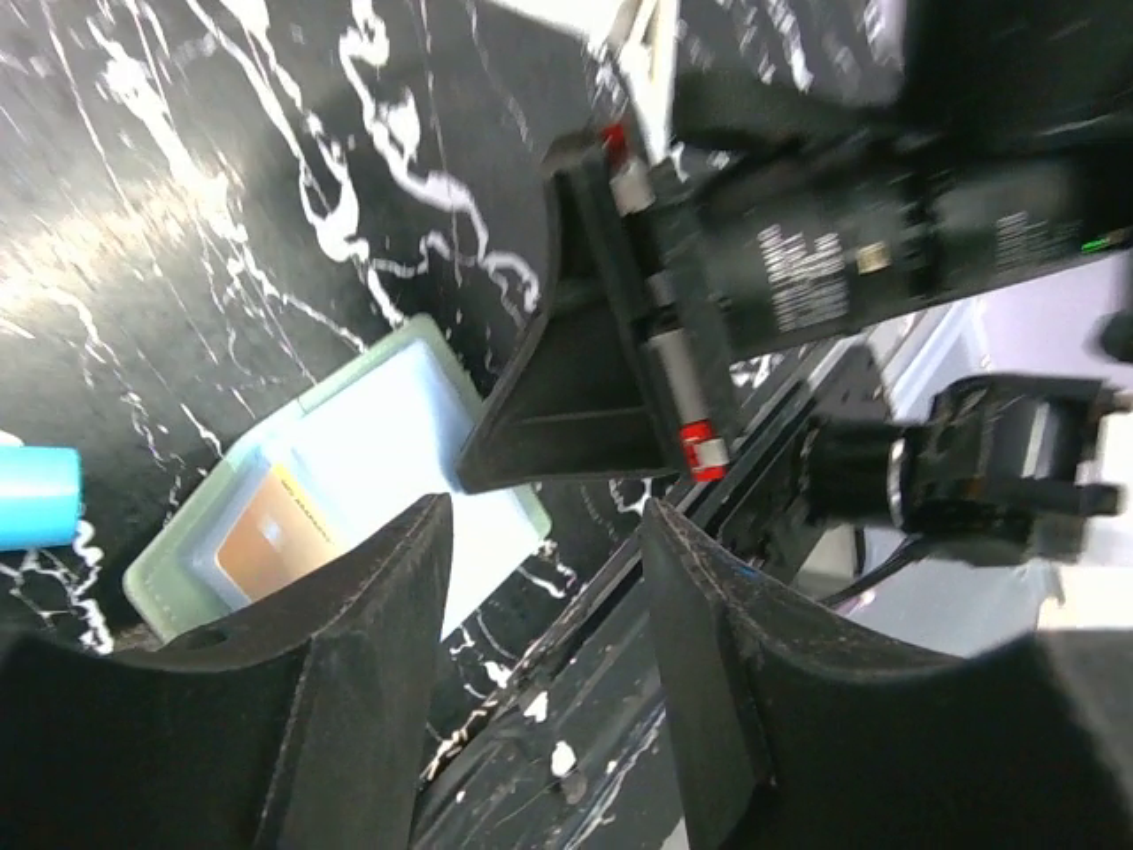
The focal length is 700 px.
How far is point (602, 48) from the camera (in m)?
0.32
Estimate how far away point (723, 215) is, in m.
0.18
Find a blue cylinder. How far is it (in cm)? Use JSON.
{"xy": [41, 479], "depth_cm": 16.6}
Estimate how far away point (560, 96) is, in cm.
30.0
